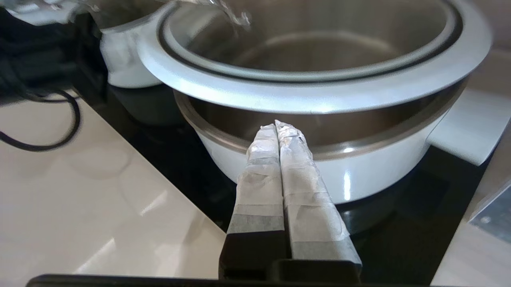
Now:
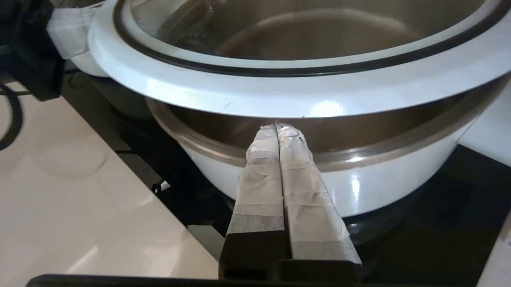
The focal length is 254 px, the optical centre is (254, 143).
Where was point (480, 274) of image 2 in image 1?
[446, 244]
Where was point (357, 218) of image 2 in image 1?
[349, 206]
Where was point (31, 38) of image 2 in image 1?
[89, 55]
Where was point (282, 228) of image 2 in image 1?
on the gripper
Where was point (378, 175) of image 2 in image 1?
[365, 163]
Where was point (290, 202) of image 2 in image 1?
on the gripper
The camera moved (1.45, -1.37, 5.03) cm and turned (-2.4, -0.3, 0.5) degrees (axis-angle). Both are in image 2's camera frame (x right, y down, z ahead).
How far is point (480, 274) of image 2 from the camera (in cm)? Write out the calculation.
In image 1: (446, 244)
Lens distortion: too large to triangulate
Depth by eye: about 18.1 cm
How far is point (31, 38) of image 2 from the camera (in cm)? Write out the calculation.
In image 1: (89, 55)
Lens distortion: small
Without the rotation = (89, 55) rotated by (2.4, 0.3, -0.5) degrees = (88, 45)
Shift in x = 88 - 31 = 57 px
Pixels from centre = 88 - 254 = -166 px
Depth = (focal length * move right - pixels from centre * move ahead) / shift = (254 * 1.45 - (-166) * 5.03) / 57 = (368.3 - (-834.98)) / 57 = 1203.28 / 57 = 21.1 cm
